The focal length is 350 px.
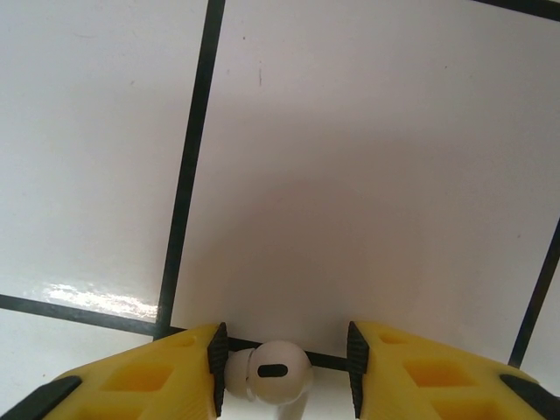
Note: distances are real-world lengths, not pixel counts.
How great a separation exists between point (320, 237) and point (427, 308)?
0.036 metres

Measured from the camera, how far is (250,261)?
0.091 meters

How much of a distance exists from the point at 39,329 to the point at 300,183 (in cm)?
8.1

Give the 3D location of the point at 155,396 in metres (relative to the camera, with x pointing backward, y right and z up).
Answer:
(-0.058, -0.021, -0.031)

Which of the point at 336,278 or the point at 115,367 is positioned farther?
the point at 336,278

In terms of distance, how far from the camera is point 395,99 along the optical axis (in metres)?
0.085

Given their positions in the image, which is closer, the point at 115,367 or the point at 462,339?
the point at 115,367

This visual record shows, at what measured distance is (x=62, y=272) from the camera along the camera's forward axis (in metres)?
0.091

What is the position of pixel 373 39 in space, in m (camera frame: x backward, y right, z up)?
(-0.082, 0.022, 0.042)

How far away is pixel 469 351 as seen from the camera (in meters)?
0.097

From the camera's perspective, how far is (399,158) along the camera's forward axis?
87 mm

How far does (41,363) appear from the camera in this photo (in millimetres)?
95

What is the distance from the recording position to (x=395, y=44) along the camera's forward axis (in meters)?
0.083

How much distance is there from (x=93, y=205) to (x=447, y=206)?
0.300 ft

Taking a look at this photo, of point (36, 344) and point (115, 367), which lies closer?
point (115, 367)

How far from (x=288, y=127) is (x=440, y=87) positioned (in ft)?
0.127

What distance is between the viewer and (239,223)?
89mm
